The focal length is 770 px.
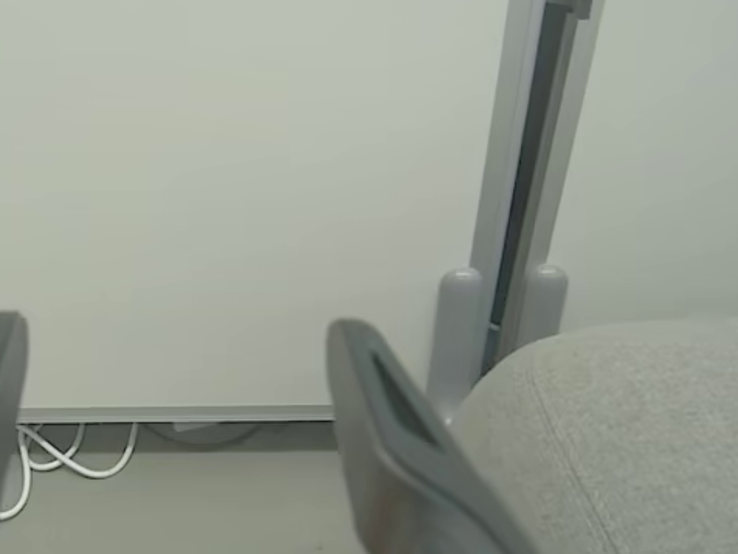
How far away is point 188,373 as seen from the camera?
76.9 centimetres

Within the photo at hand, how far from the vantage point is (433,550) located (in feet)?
0.247

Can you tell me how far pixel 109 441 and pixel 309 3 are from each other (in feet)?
1.739

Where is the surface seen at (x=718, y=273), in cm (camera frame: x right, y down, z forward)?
(32.4, -0.2, 81.2)

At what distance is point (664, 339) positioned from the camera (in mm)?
466

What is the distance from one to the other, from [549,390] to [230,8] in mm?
389

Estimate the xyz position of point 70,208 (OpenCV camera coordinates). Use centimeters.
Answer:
(-27.3, -6.4, 66.2)

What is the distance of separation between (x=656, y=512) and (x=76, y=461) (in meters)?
0.645

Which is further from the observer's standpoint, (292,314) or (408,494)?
(292,314)

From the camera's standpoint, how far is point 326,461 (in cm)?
85.3

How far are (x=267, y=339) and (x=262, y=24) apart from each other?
306 mm

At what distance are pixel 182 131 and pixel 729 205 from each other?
0.501 m

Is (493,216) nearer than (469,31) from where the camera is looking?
No

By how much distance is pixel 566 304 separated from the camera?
2.654 ft

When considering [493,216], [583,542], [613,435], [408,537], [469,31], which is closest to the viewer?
[408,537]

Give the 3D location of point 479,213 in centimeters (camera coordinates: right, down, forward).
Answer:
(9.6, -5.8, 74.2)

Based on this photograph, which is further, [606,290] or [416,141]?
[606,290]

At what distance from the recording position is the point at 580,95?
70.2cm

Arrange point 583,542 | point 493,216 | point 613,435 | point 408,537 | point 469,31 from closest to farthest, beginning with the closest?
point 408,537 → point 583,542 → point 613,435 → point 469,31 → point 493,216

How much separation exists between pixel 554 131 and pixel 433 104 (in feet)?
0.359

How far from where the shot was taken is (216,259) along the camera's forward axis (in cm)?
71.4

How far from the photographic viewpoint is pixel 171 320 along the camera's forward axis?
29.00 inches

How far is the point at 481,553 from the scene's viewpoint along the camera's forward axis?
0.074 metres
